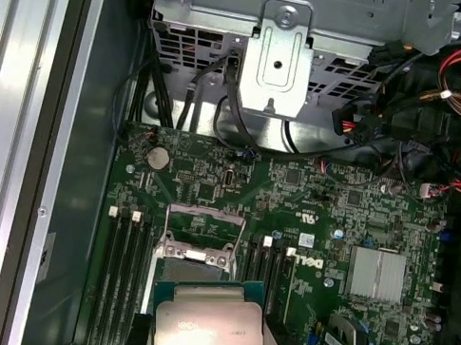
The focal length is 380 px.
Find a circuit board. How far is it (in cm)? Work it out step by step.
Location: (314, 231)
Endpoints: (96, 237), (434, 258)
Apparent size = sqrt((434 - 96)^2 + (258 - 237)^2) = 339 px
True size ≈ 30.3 cm
Depth = focal length * true size / apparent size = 380 * 30.3 / 339 = 34.0 cm
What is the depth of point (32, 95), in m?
0.375
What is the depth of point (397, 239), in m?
0.334
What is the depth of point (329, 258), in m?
0.334
